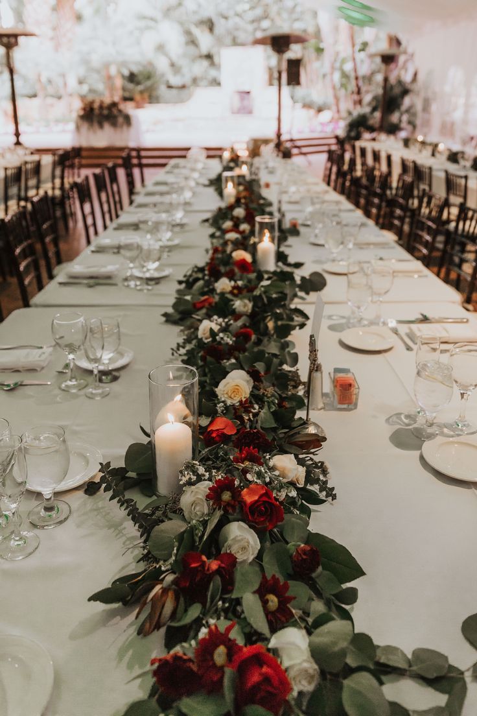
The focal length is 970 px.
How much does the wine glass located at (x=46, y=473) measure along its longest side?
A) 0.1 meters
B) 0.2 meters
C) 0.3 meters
B
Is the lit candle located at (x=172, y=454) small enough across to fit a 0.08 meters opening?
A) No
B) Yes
B
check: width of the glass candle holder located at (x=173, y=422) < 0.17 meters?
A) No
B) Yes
B
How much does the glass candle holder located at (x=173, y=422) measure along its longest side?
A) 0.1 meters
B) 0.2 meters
B
